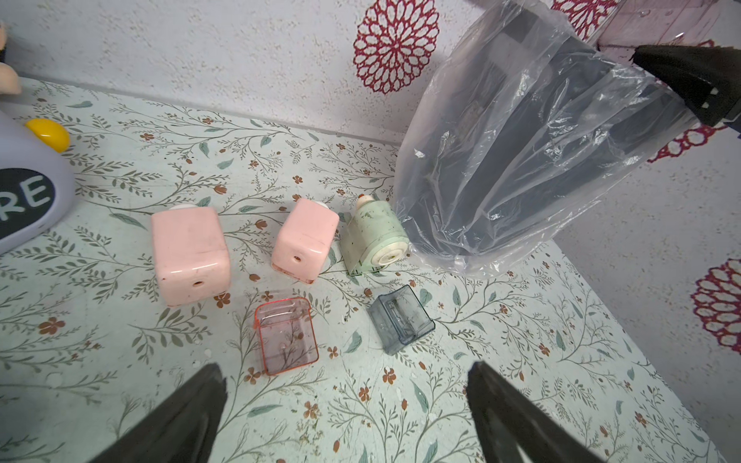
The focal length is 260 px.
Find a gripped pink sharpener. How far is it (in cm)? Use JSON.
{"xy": [191, 253], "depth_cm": 20.5}
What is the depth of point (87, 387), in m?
0.198
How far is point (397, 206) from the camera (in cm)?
36.9
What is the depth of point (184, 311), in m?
0.251
